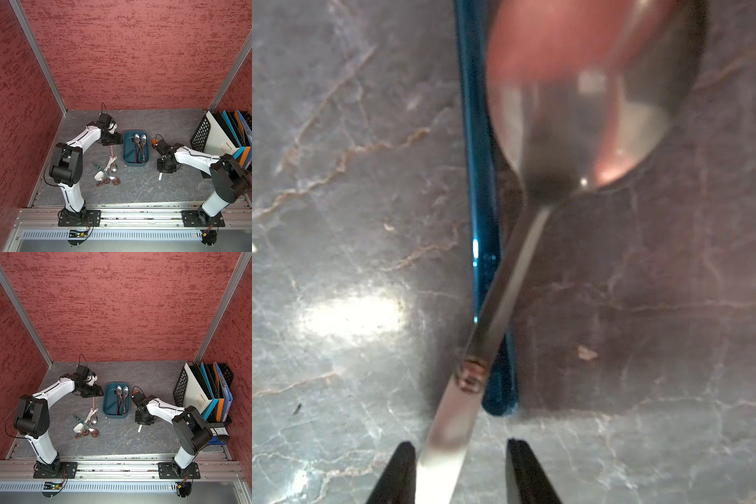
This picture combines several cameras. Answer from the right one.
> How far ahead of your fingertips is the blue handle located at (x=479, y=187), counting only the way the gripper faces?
1.6 cm.
